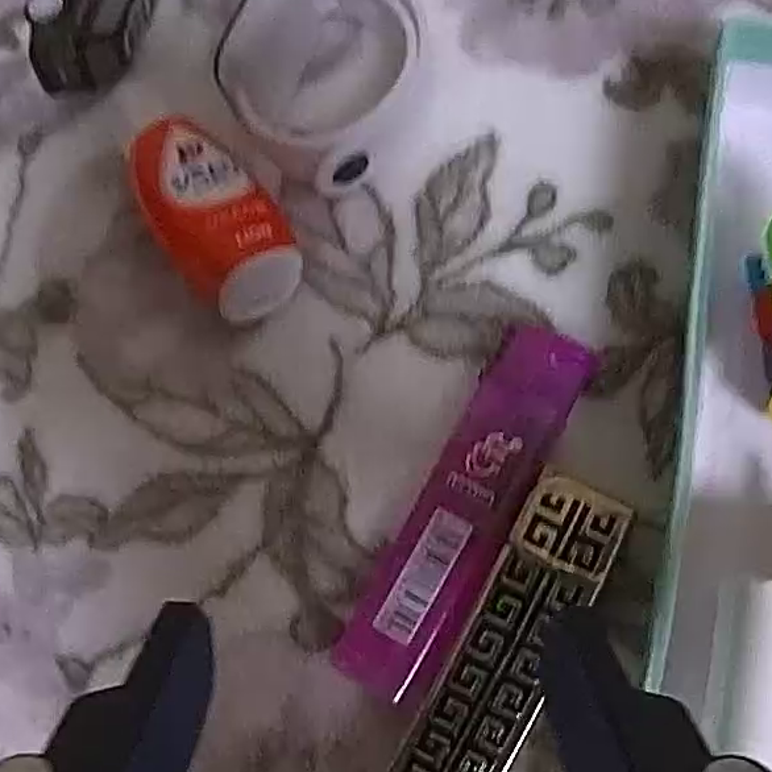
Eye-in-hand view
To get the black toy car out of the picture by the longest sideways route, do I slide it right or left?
right
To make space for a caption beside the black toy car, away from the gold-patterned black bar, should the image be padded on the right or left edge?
left
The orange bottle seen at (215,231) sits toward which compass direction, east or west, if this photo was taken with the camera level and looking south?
east
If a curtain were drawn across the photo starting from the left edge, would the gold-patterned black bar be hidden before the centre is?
no
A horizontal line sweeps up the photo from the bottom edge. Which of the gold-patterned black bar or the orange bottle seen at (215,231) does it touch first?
the gold-patterned black bar
